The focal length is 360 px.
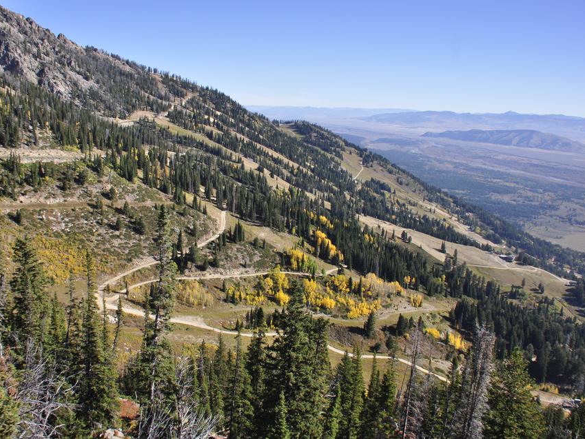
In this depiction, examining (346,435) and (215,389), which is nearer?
(346,435)

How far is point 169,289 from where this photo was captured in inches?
1034

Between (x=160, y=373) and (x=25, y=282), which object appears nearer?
(x=160, y=373)

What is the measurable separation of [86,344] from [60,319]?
63.2ft

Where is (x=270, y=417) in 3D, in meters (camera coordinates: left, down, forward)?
(1.91, 16.93, 30.22)

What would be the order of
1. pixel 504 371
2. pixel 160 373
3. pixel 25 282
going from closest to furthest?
1. pixel 160 373
2. pixel 504 371
3. pixel 25 282

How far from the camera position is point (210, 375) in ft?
204

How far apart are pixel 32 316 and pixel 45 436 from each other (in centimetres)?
3295

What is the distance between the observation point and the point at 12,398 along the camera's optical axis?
59.5 ft

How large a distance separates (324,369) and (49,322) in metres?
39.1

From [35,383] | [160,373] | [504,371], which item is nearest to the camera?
[35,383]

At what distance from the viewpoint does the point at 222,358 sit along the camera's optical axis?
6289 centimetres

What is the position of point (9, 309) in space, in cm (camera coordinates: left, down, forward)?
(3791, 1213, 4679)

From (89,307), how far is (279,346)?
23059 millimetres

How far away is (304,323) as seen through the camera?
110 feet

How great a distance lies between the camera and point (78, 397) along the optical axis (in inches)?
1363

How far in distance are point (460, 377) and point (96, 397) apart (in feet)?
154

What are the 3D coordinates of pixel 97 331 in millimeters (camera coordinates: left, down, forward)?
(20643, 11822, 37094)

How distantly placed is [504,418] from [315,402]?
17.7 metres

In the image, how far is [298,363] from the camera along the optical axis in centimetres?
2956

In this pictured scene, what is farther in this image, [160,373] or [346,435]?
[346,435]

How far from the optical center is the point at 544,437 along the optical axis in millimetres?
60705

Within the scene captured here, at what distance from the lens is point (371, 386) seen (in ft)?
197
